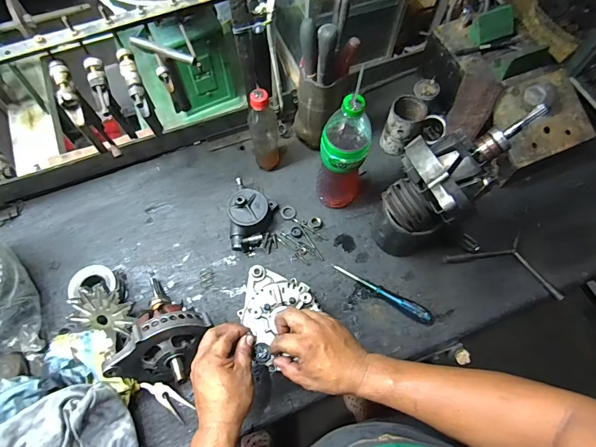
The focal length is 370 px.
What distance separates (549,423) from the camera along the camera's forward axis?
0.360m

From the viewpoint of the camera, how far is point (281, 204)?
2.504 ft

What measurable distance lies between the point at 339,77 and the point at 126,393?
0.652m

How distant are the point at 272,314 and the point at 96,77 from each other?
1.375 ft

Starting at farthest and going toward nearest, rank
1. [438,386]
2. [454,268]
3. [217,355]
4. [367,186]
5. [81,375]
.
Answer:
[367,186] → [454,268] → [81,375] → [217,355] → [438,386]

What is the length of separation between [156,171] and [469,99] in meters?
0.648

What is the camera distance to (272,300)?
1.887 feet

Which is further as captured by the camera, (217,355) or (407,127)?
(407,127)

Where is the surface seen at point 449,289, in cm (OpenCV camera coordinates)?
(28.7, 12.7, 69.2)

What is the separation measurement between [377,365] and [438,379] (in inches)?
2.97

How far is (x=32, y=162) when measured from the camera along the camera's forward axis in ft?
2.900

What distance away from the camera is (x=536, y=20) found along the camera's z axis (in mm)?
1518

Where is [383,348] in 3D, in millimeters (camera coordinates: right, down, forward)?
(153, 227, 647)

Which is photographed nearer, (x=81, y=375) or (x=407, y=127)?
(x=81, y=375)

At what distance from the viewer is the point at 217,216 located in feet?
2.458

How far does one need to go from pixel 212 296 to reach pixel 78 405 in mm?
266

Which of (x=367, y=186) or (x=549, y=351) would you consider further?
(x=549, y=351)

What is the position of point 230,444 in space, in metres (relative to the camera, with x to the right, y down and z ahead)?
(-0.084, 0.276, 0.438)

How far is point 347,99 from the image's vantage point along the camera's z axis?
0.522m

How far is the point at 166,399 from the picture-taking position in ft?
1.978

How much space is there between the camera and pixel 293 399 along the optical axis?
0.617m

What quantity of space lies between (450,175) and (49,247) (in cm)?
74.3

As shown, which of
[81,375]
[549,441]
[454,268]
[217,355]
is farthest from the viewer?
[454,268]
